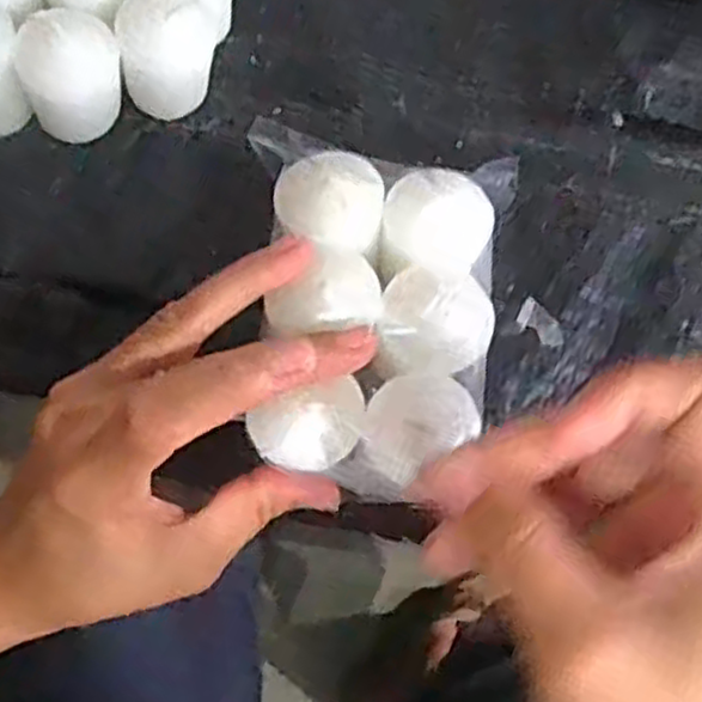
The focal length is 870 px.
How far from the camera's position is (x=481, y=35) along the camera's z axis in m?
0.380

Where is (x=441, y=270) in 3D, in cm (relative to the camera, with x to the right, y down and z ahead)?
(3.0, -2.7, 30.0)

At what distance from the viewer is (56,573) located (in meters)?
0.273

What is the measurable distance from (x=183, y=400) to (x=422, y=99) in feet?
0.670

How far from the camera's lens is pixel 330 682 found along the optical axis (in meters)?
1.036

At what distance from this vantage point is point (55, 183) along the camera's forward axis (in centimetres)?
34.2

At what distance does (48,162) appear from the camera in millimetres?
347

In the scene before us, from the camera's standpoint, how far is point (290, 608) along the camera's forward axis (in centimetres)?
105.8

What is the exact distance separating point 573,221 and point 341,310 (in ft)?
0.401

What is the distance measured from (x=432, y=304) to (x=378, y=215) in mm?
37

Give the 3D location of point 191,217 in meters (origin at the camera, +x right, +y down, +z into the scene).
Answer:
(-0.064, -0.053, 0.344)

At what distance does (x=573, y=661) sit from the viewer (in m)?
0.203

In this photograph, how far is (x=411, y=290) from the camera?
0.970ft

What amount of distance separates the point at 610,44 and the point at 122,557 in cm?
29.0

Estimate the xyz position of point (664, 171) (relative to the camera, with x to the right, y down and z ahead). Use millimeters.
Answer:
(128, -74, 370)

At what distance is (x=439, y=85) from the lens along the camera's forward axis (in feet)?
1.221
